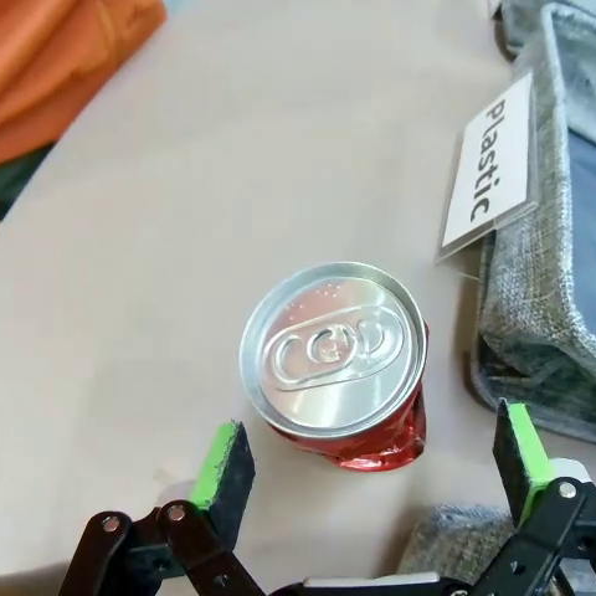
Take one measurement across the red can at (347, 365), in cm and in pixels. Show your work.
Physical span ≈ 5.0 cm
Opposite edges: (240, 364), (423, 367)
Span in pixels = √((423 − 240)² + (367 − 364)²) = 183 px
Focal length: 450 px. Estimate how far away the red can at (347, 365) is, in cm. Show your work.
Depth = focal length × physical span / span in pixels = 450 × 5.0 / 183 = 12.3 cm
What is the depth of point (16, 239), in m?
0.276
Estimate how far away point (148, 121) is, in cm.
31.8
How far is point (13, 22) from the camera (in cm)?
24.6
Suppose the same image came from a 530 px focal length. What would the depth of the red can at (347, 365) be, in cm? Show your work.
Depth = focal length × physical span / span in pixels = 530 × 5.0 / 183 = 14.5 cm
